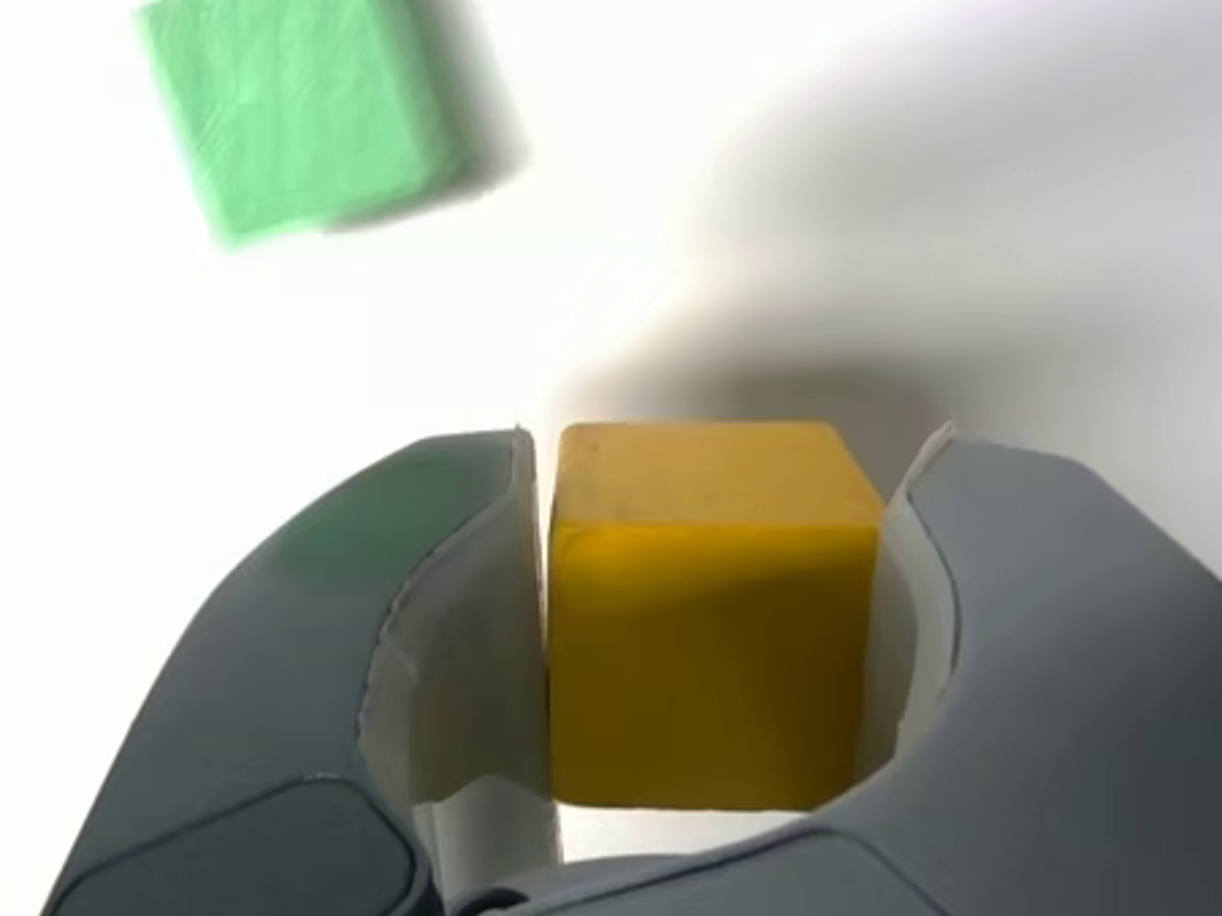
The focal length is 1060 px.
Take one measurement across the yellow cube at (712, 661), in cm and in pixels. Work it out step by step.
Physical size ≈ 4.6 cm
Endpoints: (709, 806), (718, 424)
Size in pixels = sqrt((718 - 709)^2 + (806 - 424)^2) = 382 px
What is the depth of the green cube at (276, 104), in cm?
16.8
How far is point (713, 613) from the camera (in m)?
0.112
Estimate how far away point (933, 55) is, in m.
0.190
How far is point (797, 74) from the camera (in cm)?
19.3
